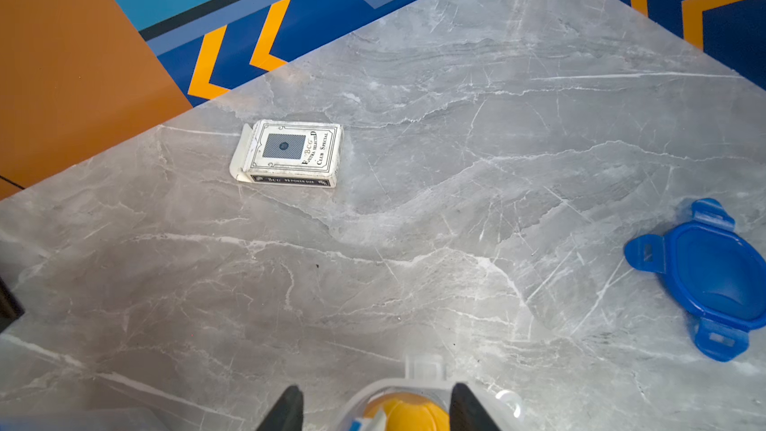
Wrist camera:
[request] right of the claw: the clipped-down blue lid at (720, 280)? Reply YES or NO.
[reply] YES
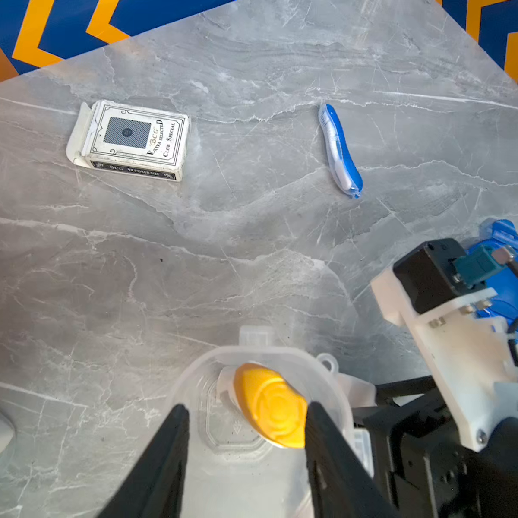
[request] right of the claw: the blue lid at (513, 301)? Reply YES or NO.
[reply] YES
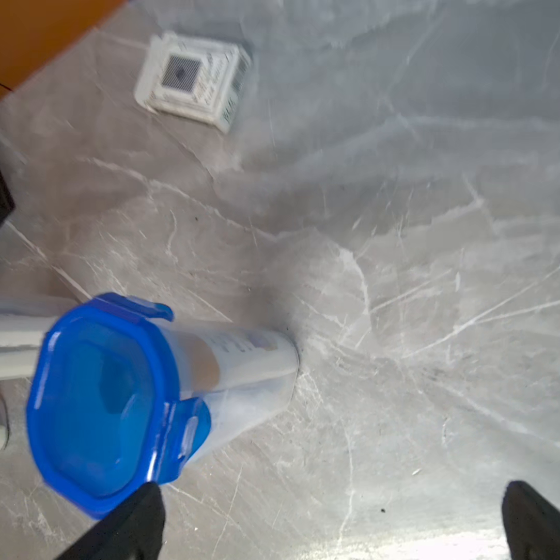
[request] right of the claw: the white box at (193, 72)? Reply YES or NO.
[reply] NO
